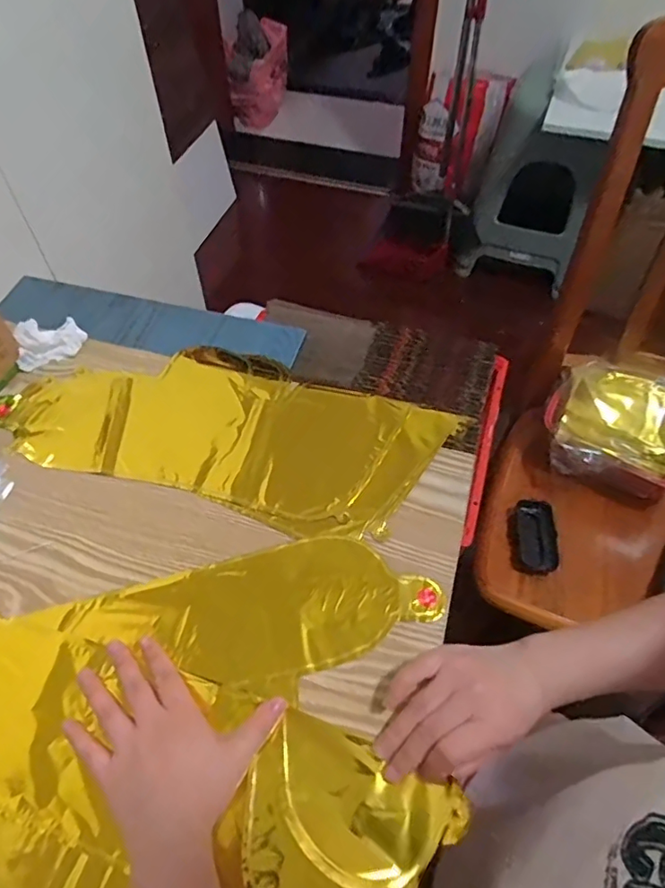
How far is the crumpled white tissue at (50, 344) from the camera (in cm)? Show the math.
Opposite edges: (13, 337), (87, 337)
Real size ≈ 8.3 cm
Apparent size = 87 - 13 = 74 px
Focal length ≈ 550 px
Distance = focal length × real size / apparent size = 550 × 8.3 / 74 = 61.7 cm
